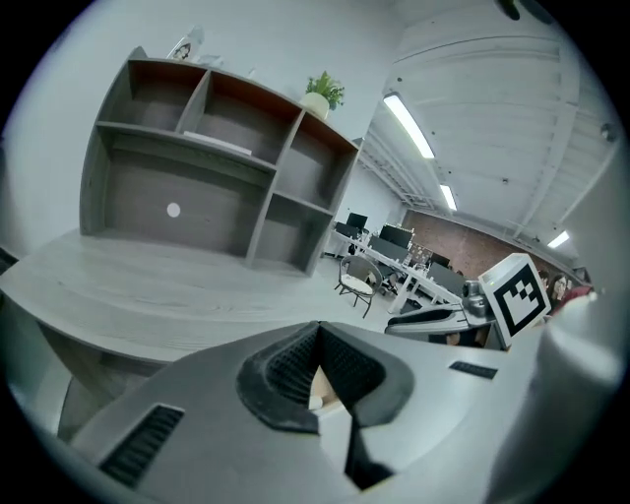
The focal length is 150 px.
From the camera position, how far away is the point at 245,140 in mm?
411

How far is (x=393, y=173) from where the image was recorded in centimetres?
347.2

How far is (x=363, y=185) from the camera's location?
3.842 meters

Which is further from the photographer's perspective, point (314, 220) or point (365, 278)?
point (365, 278)

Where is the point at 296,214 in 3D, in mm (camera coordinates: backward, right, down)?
(-609, -78, -155)

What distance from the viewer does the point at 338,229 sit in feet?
12.021

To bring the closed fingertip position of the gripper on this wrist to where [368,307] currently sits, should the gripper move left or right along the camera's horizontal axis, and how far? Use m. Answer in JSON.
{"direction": "right", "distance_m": 0.566}

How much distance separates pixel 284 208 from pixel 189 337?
20.20 inches

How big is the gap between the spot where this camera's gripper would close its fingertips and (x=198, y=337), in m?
0.238

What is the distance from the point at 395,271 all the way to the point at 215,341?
2.982m

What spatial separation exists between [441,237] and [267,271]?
5.325 m

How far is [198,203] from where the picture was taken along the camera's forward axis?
419mm

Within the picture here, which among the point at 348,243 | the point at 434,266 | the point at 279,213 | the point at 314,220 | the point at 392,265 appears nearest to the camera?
the point at 279,213

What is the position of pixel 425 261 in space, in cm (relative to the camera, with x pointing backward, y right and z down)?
(-209.0, 179.7, 17.0)

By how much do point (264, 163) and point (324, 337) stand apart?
1.446ft

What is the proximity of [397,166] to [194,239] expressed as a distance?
12.620 feet

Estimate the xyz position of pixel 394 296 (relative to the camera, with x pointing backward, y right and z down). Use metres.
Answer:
(-2.915, 1.705, 0.995)

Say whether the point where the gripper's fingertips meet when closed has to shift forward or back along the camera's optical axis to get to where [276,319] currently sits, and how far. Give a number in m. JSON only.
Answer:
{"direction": "forward", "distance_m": 0.203}

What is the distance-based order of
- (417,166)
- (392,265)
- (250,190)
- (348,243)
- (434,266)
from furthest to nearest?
1. (348,243)
2. (417,166)
3. (392,265)
4. (434,266)
5. (250,190)

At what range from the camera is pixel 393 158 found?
8.844 ft

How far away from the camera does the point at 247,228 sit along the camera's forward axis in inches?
21.05

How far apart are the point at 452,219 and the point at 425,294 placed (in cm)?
249.0

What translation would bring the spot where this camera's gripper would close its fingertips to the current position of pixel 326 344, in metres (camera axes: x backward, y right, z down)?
(0.015, 0.000, 0.013)

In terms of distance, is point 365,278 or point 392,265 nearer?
point 365,278

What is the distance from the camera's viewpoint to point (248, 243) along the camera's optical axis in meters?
0.556

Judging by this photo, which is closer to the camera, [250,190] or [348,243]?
[250,190]

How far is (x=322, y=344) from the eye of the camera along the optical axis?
9.8cm
